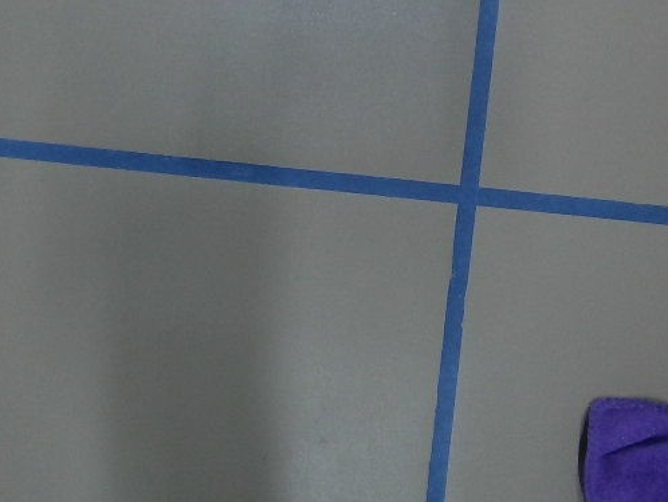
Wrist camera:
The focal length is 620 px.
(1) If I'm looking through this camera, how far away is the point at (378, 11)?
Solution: about 12.8 inches
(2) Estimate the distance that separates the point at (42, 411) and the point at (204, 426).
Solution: about 3.4 inches
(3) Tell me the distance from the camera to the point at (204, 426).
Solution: about 13.2 inches
